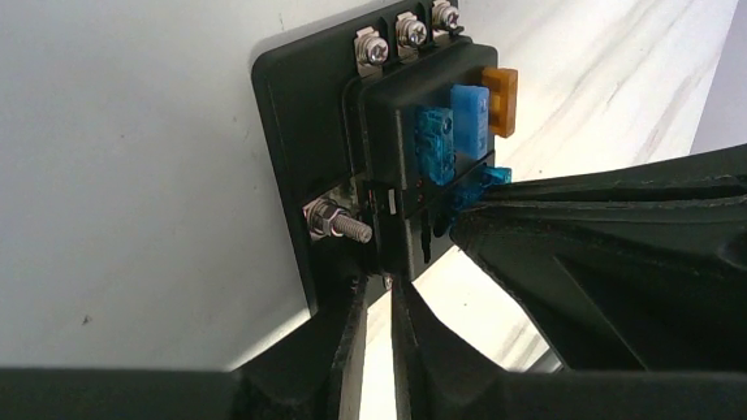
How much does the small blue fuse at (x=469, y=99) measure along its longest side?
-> 18 millimeters.
